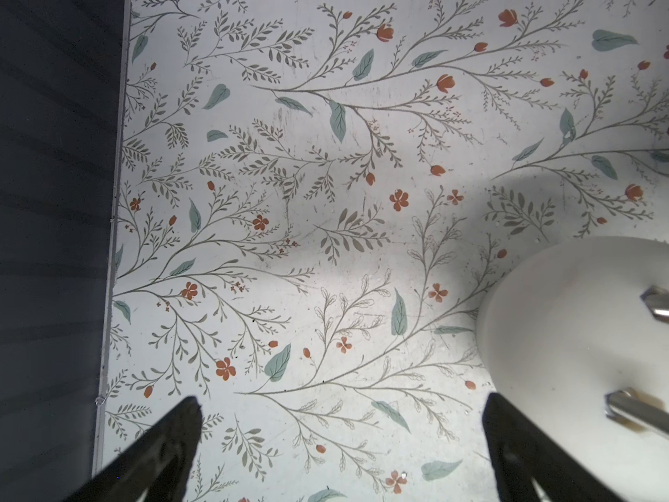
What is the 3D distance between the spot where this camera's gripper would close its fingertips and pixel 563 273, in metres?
0.12

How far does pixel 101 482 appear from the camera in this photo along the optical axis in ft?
0.20

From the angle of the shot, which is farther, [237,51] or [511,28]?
[237,51]

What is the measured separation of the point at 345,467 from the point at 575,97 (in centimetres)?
33.7

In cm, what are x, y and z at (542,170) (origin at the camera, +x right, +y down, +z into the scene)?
(16.8, -6.1, 22.5)

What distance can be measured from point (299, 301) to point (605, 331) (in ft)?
0.64

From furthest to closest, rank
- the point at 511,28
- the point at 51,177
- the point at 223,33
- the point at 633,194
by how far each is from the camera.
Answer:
the point at 223,33
the point at 51,177
the point at 511,28
the point at 633,194

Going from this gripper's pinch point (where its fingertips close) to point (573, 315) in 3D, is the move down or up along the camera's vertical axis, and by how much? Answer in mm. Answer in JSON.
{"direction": "up", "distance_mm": 24}

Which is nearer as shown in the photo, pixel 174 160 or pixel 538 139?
pixel 538 139

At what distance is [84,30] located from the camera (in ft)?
0.97

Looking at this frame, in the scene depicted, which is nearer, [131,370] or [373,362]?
[373,362]

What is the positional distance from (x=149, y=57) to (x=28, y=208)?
0.19 metres

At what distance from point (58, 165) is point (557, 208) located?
44.2 cm

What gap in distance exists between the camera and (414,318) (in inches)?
9.02

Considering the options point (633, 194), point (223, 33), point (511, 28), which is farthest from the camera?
point (223, 33)

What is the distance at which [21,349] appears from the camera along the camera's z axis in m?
0.24

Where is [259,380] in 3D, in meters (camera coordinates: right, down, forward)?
(-0.065, 0.106, 0.246)

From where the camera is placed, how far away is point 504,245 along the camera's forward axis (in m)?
0.22

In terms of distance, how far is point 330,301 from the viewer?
0.797 ft

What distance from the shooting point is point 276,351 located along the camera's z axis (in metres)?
0.25

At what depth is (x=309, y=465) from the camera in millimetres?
230

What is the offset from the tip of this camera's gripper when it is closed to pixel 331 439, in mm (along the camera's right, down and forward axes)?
(-4, 93, 134)

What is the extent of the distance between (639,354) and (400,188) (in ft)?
0.57

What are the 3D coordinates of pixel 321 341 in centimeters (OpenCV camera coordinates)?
(-1.1, 7.2, 24.0)

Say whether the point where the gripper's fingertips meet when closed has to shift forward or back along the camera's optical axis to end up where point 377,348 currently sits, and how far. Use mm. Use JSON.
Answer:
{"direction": "forward", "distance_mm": 136}

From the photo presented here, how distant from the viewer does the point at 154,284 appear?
27.6cm

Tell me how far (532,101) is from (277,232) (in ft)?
0.79
